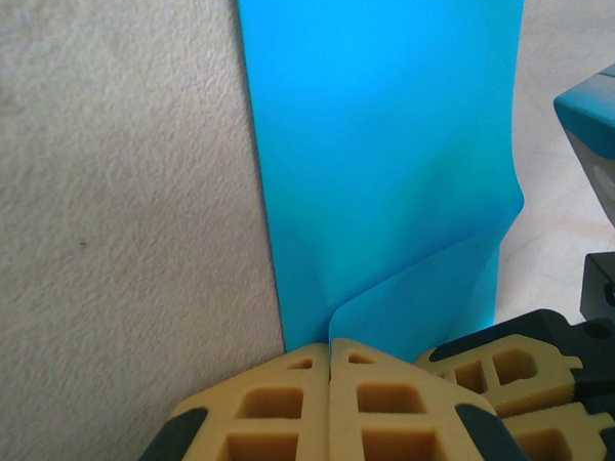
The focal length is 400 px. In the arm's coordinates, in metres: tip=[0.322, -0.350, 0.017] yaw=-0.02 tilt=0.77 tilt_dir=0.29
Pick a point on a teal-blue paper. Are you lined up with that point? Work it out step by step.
Teal-blue paper: pixel (381, 69)
Where the gripper would land, going straight down: (325, 357)
Error right in the picture ≈ 0.015 m
Error up in the picture ≈ 0.065 m
Picture right, in the arm's axes = (cos(yaw), sin(yaw)) = (cos(-0.02), sin(-0.02)) = (1.000, -0.020)
Picture up, in the arm's axes = (-sin(yaw), cos(yaw)) = (0.020, 1.000)
Move = error right × picture right + error up × picture up = 0.015 × (1.000, -0.020) + 0.065 × (0.020, 1.000) = (0.016, 0.065) m
Goal = tip + move = (0.322, -0.350) + (0.016, 0.065) = (0.338, -0.285) m
Distance to move = √(0.016² + 0.065²) = 0.067 m
Lined up (within 0.02 m)? 0.067 ≥ 0.02, so no
